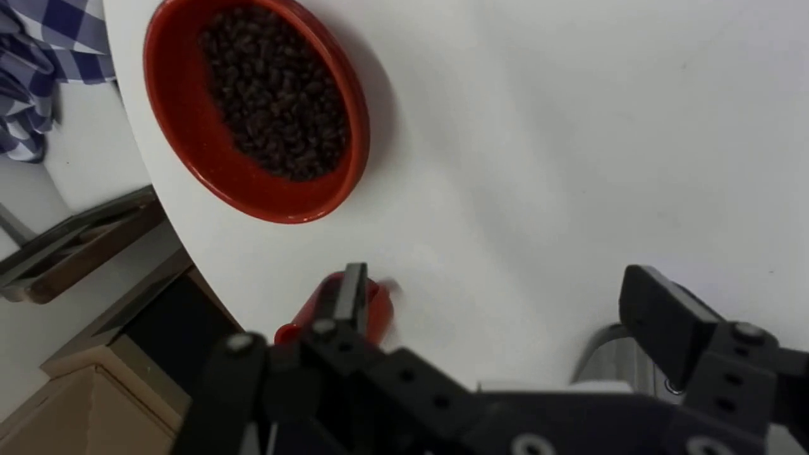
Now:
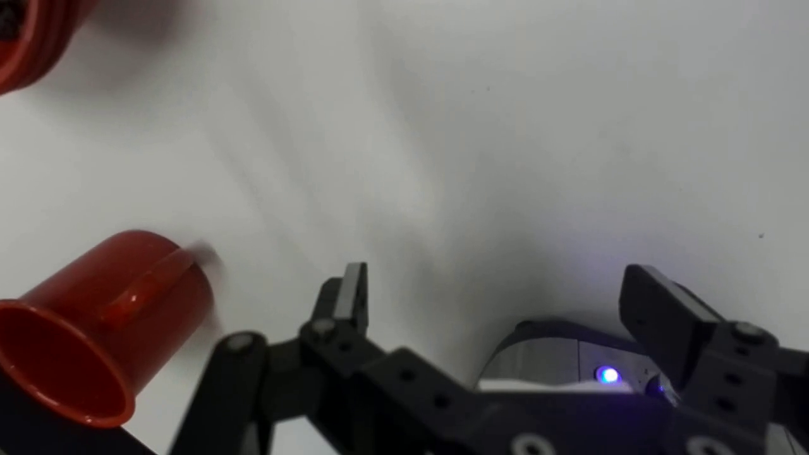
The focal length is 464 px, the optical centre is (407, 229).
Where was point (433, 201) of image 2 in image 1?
[550, 253]
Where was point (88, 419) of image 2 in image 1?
hidden
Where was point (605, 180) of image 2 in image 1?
[665, 240]
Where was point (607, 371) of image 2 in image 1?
hidden
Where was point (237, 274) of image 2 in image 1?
[412, 298]
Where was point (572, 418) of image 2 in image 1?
on the gripper
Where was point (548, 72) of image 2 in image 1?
[622, 182]
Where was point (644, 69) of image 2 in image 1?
[684, 181]
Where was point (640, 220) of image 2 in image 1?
[690, 263]
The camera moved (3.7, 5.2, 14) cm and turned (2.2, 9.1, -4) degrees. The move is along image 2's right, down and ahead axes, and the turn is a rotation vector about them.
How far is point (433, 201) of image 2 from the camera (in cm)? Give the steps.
In image 1: (550, 253)
Lens distortion: small
Without the rotation = (550, 253) rotated by (-2.2, -9.1, 4) degrees = (470, 277)
Parallax in y = 277 - 201 = 76 px
Pixels from centre = 277 - 229 = 48 px
Depth = (focal length * move down - pixels from centre * move ahead) / parallax = (464 * 5.2 - 48 * 14) / 76 = (2412.8 - 672) / 76 = 1740.8 / 76 = 22.9 cm
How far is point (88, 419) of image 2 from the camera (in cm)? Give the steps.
In image 1: hidden, so can't triangulate
Estimated depth ~ 26.6 cm
